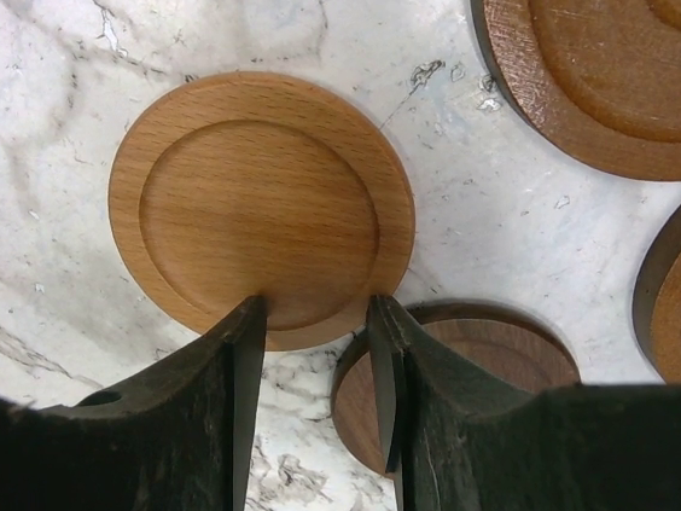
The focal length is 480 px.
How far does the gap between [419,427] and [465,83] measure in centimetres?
9.1

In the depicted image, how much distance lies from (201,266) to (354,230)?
0.160 ft

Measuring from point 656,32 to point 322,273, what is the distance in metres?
0.104

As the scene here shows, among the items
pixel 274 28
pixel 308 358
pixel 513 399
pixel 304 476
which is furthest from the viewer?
pixel 304 476

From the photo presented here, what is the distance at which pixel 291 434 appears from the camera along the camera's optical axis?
0.194 m

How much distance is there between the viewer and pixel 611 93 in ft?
0.371

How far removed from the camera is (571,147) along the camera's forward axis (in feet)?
0.390

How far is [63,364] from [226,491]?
0.394 feet

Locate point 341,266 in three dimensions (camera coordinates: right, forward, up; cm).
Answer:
(0.0, 14.5, -0.3)

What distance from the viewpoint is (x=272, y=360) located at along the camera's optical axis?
0.570ft

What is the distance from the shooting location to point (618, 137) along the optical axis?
0.384 feet

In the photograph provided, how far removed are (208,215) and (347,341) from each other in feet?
0.214

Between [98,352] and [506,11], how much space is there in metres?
0.170

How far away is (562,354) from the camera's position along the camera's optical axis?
0.522ft

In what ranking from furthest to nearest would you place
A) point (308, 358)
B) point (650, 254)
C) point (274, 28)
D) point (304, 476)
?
point (304, 476), point (308, 358), point (650, 254), point (274, 28)

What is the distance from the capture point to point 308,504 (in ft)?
0.713

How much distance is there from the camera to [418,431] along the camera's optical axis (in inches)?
2.64

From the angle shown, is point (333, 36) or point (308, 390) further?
point (308, 390)

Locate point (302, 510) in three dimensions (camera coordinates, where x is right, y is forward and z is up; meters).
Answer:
(-0.018, 0.220, -0.117)

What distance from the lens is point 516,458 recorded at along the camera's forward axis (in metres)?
0.041

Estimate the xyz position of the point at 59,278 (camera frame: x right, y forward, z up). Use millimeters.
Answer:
(-94, 158, -8)

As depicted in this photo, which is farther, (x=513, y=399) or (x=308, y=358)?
(x=308, y=358)

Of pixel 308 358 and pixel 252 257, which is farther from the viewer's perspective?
pixel 308 358
